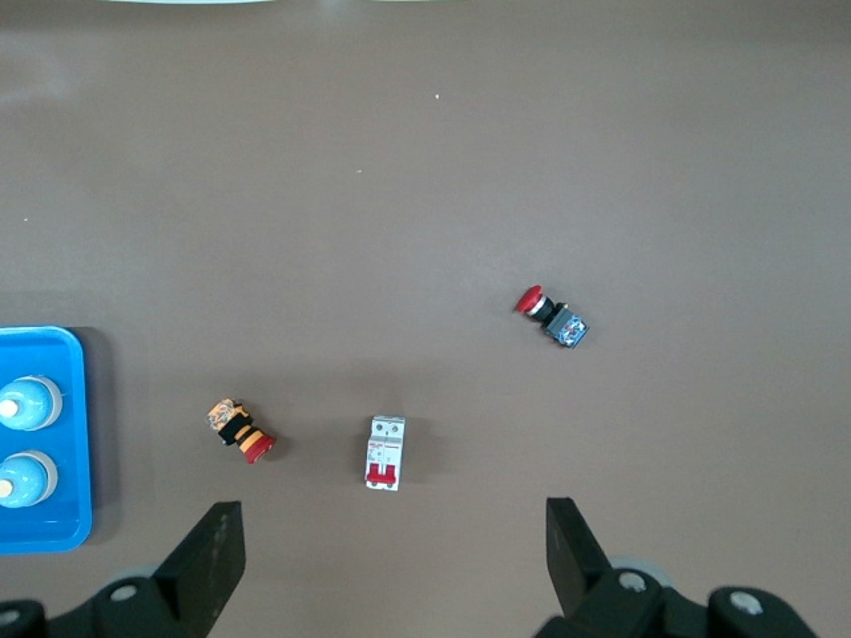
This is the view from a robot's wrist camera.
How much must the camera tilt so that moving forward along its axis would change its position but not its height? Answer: 89°.
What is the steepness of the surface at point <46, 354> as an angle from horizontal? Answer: 2°.
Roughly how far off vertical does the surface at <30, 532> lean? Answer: 33°.
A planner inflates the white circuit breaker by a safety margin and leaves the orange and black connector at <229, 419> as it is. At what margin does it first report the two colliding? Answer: 4.5 inches.
